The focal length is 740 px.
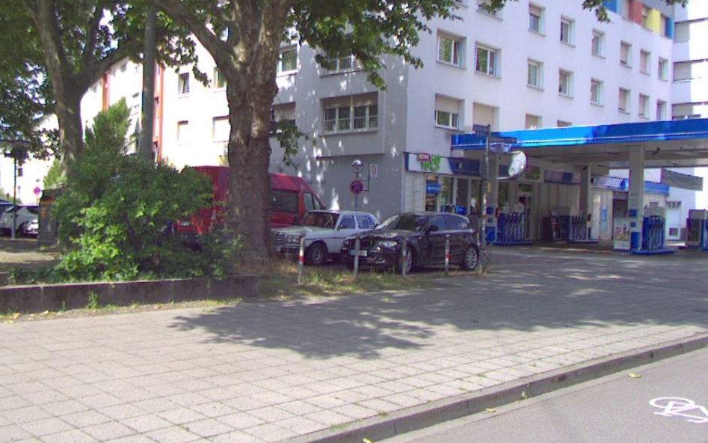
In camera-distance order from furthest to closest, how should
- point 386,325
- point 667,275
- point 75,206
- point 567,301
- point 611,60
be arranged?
point 611,60 > point 667,275 > point 567,301 > point 75,206 > point 386,325

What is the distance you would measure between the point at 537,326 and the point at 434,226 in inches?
306

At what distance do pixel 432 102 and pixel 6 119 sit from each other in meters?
18.9

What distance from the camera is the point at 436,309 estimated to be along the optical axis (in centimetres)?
1121

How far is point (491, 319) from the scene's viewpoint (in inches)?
416

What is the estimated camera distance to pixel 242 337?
7845 mm

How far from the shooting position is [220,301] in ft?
34.1

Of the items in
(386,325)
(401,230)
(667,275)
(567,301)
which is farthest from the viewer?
(667,275)

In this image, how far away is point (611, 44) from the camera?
47989mm

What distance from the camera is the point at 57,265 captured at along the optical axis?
985cm

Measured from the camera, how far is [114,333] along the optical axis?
760cm

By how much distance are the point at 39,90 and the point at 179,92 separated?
40.6 ft

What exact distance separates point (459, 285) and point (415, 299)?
2797mm

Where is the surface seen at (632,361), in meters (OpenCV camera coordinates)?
(3.01, 1.48, 8.91)

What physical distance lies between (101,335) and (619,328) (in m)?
6.88

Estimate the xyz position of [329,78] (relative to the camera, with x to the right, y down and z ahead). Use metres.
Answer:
(-1.23, -6.41, 35.02)

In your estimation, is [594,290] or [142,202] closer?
[142,202]

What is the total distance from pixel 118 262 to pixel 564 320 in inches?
246

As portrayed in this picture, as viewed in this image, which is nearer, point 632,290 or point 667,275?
point 632,290

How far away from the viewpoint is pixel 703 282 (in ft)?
60.9

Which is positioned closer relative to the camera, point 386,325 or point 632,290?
point 386,325

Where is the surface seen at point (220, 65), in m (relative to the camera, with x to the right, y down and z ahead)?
(-2.60, -2.94, 14.30)

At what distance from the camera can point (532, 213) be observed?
137ft
